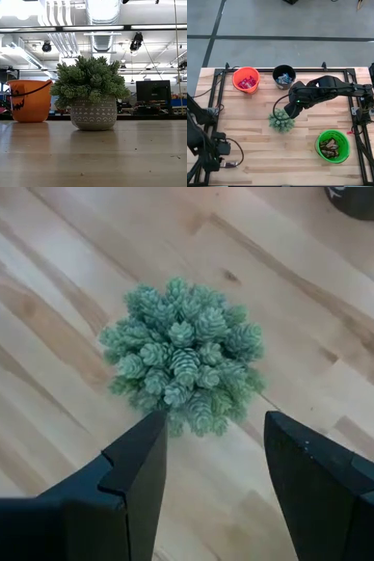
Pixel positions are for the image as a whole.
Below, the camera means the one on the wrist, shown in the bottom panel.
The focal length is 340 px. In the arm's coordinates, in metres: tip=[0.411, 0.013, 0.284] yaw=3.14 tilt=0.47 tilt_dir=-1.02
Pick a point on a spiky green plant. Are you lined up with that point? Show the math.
Spiky green plant: at (185, 359)
Where the gripper would land: (267, 397)
Error right in the picture ≈ -0.057 m
Error up in the picture ≈ 0.035 m
Picture right, in the arm's axes = (cos(yaw), sin(yaw)) = (cos(3.14), sin(3.14)) = (-1.000, 0.002)
Picture up, in the arm's axes = (-sin(yaw), cos(yaw)) = (-0.002, -1.000)
Move = error right × picture right + error up × picture up = -0.057 × (-1.000, 0.002) + 0.035 × (-0.002, -1.000) = (0.057, -0.035) m
Target = tip + move = (0.411, 0.013) + (0.057, -0.035) = (0.468, -0.022) m
Distance to move = √(0.057² + (-0.035)²) = 0.067 m
Lined up (within 0.02 m)? 0.067 ≥ 0.02, so no
